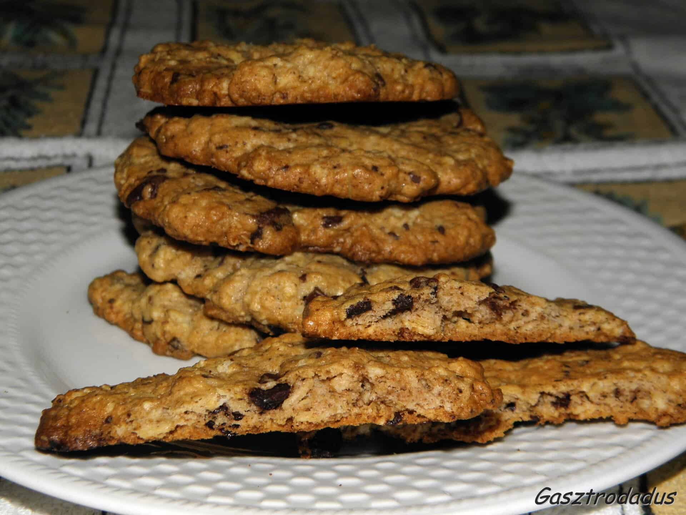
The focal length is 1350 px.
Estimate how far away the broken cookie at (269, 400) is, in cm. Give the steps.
Edges: (38, 426), (500, 391)
True size: about 10.3 cm
Size in pixels = sqrt((500 - 38)^2 + (426 - 391)^2) = 463 px
Distance from the camera = focal length * true size / size in pixels = 1350 * 10.3 / 463 = 30.0 cm
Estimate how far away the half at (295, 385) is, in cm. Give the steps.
Edges: (38, 426), (500, 390)
True size: about 10.3 cm
Size in pixels = sqrt((500 - 38)^2 + (426 - 390)^2) = 463 px
Distance from the camera = focal length * true size / size in pixels = 1350 * 10.3 / 463 = 30.0 cm
